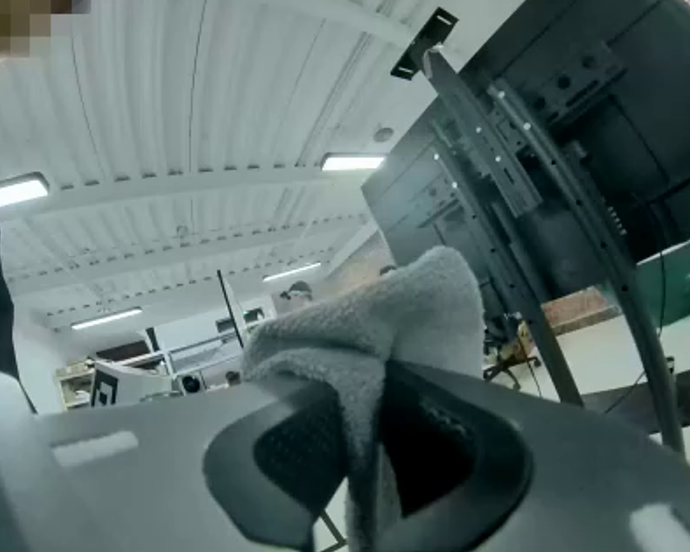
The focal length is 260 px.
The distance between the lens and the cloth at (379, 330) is 10.0 cm.
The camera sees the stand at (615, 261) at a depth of 33.2 cm.
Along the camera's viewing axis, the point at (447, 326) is 10.8 cm out.
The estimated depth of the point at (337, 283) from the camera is 563.1 cm.
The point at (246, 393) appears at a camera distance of 7.8 cm.
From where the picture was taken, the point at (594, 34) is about 26.3 cm away.
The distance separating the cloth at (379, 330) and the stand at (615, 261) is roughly 51.9 cm.
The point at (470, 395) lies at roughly 7.4 cm from the camera.
